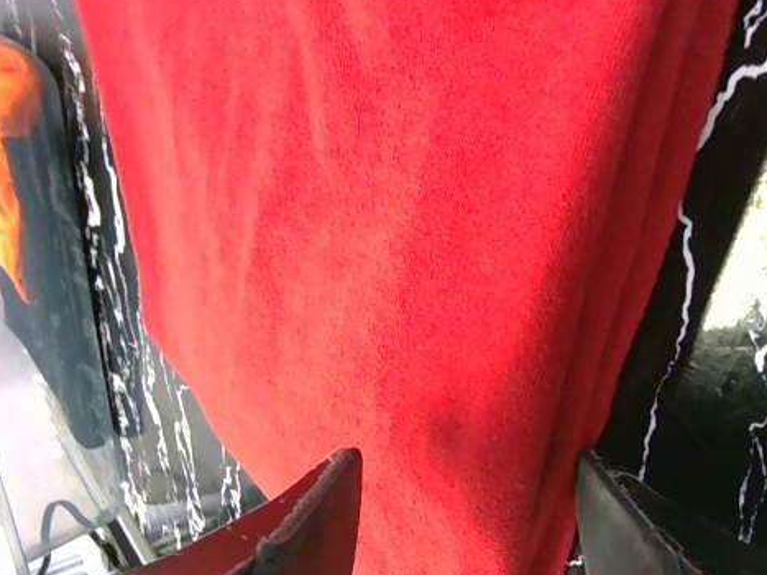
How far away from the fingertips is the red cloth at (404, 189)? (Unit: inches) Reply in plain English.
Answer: The red cloth is located 2.5 inches from the end effector's fingertips.
